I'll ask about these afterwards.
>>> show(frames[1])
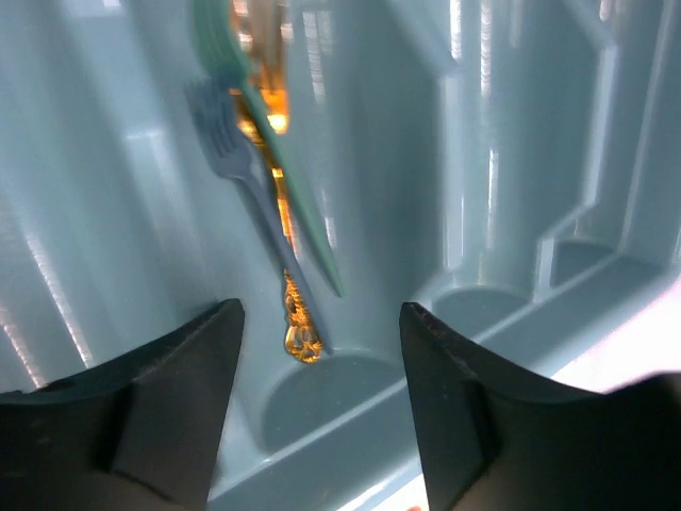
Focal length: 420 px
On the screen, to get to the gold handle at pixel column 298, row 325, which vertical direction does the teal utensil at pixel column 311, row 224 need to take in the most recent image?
down
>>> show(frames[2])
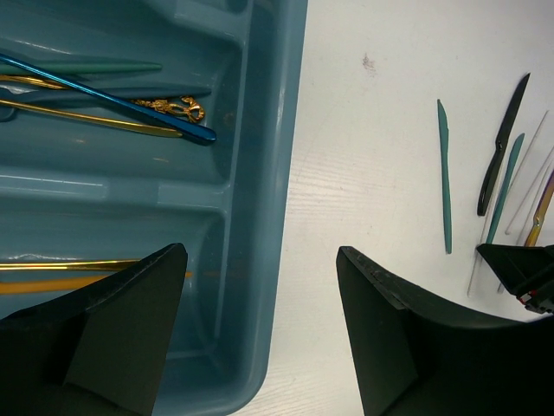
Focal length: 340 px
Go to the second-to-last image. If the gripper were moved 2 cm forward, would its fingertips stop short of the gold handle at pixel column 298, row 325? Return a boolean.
True
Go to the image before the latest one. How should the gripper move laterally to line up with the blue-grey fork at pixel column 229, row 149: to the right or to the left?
left
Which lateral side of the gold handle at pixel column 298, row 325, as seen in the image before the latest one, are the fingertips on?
right
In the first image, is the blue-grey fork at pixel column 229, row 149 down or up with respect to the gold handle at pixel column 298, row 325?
up
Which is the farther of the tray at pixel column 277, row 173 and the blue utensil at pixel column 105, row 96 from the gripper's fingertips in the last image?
blue utensil
